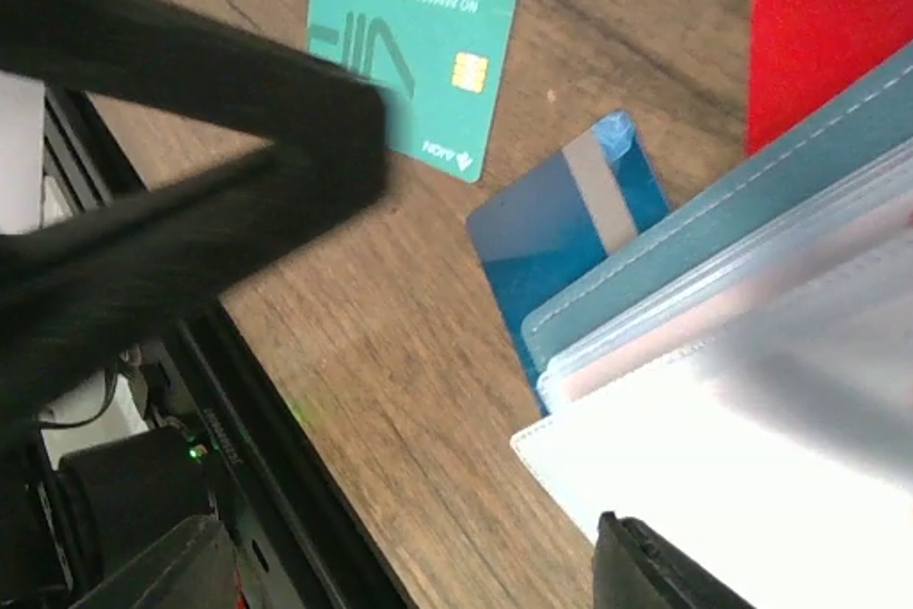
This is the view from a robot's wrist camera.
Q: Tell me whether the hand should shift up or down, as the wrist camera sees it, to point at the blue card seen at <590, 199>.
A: up
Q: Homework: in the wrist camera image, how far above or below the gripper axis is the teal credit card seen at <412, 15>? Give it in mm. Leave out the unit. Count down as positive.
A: -64
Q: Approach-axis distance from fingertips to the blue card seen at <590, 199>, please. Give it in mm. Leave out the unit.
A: 77
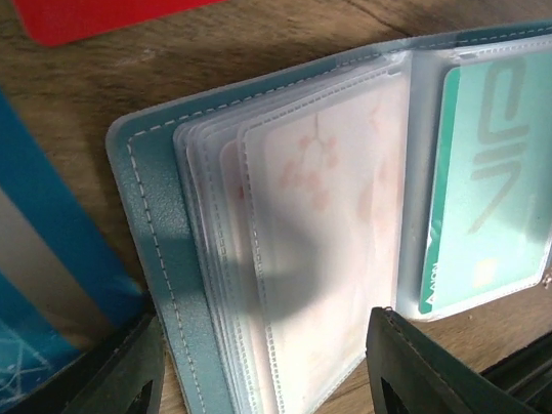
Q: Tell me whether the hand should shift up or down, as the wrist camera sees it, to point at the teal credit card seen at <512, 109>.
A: up
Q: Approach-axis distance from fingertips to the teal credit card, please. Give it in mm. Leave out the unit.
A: 40
